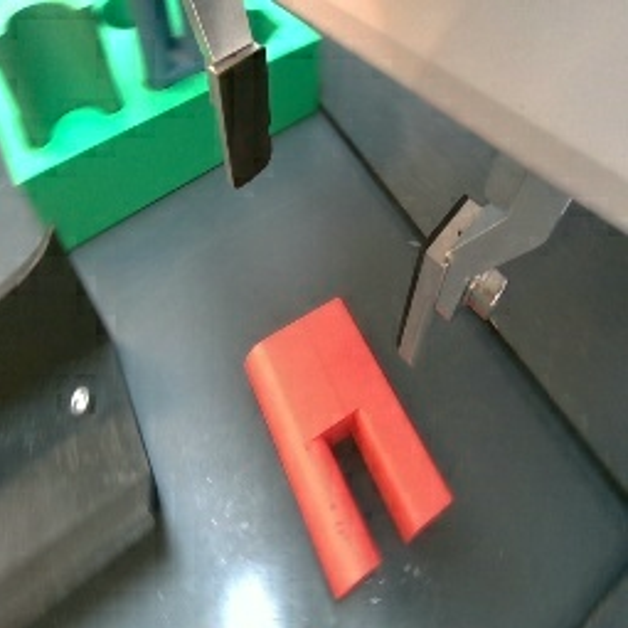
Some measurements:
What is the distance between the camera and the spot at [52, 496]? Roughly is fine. 185 millimetres
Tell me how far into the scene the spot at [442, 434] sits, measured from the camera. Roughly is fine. 216 millimetres
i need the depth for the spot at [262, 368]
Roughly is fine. 204 millimetres
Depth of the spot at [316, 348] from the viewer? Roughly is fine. 209 millimetres
